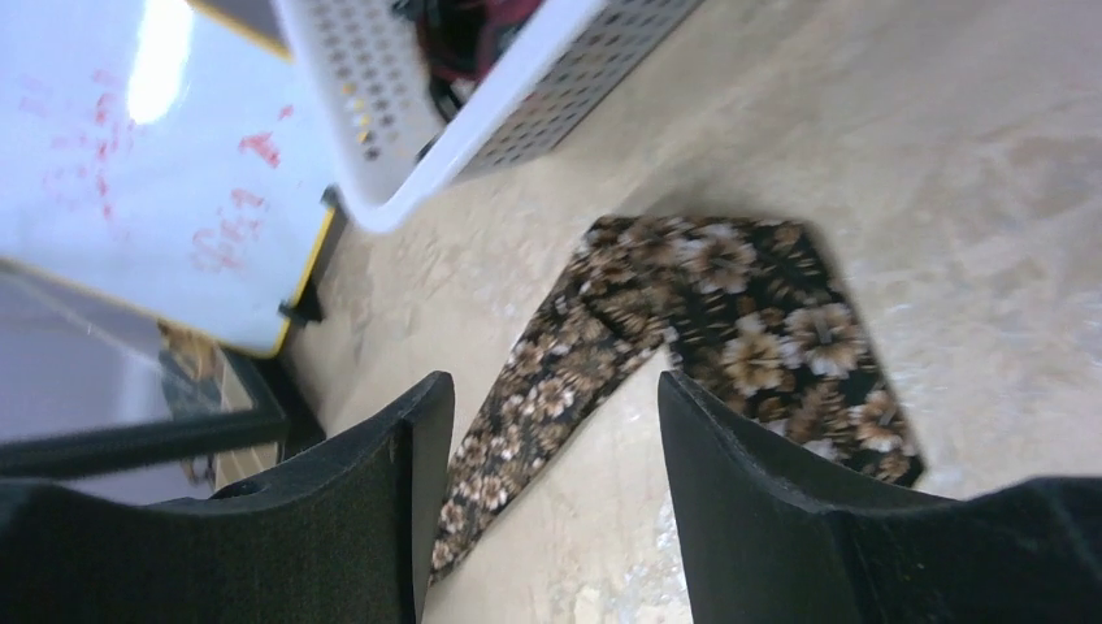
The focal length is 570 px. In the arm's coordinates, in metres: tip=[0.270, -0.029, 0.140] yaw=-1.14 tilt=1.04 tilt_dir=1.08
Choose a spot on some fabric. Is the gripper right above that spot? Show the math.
Fabric: at (717, 289)
Where the gripper would land: (735, 338)
Gap right in the picture ≈ -0.010 m
Gap up in the picture ≈ 0.018 m
Picture right, in the arm's axes = (cos(yaw), sin(yaw)) = (cos(-1.14), sin(-1.14)) = (0.418, -0.909)
Picture up, in the arm's axes = (-sin(yaw), cos(yaw)) = (0.909, 0.418)
Move = gap right × picture right + gap up × picture up = -0.010 × (0.418, -0.909) + 0.018 × (0.909, 0.418) = (0.012, 0.017) m
New position = tip + move = (0.270, -0.029) + (0.012, 0.017) = (0.282, -0.012) m
Distance to move = √(0.012² + 0.017²) = 0.021 m
Lined up (within 0.02 m)? 0.021 ≥ 0.02, so no
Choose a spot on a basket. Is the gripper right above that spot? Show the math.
Basket: at (354, 65)
Where the gripper would land: (735, 338)
Gap right in the picture ≈ -0.187 m
Gap up in the picture ≈ 0.127 m
Picture right, in the arm's axes = (cos(yaw), sin(yaw)) = (cos(-1.14), sin(-1.14)) = (0.418, -0.909)
Picture up, in the arm's axes = (-sin(yaw), cos(yaw)) = (0.909, 0.418)
Move = gap right × picture right + gap up × picture up = -0.187 × (0.418, -0.909) + 0.127 × (0.909, 0.418) = (0.037, 0.223) m
New position = tip + move = (0.270, -0.029) + (0.037, 0.223) = (0.307, 0.194) m
Distance to move = √(0.037² + 0.223²) = 0.226 m
Lined up (within 0.02 m)? 0.226 ≥ 0.02, so no
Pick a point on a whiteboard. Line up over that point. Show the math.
Whiteboard: at (166, 163)
Where the gripper would land: (735, 338)
Gap right in the picture ≈ -0.422 m
Gap up in the picture ≈ 0.098 m
Picture right, in the arm's axes = (cos(yaw), sin(yaw)) = (cos(-1.14), sin(-1.14)) = (0.418, -0.909)
Picture up, in the arm's axes = (-sin(yaw), cos(yaw)) = (0.909, 0.418)
Move = gap right × picture right + gap up × picture up = -0.422 × (0.418, -0.909) + 0.098 × (0.909, 0.418) = (-0.087, 0.425) m
New position = tip + move = (0.270, -0.029) + (-0.087, 0.425) = (0.183, 0.396) m
Distance to move = √((-0.087)² + 0.425²) = 0.434 m
Already lined up (within 0.02 m)? 0.434 ≥ 0.02, so no
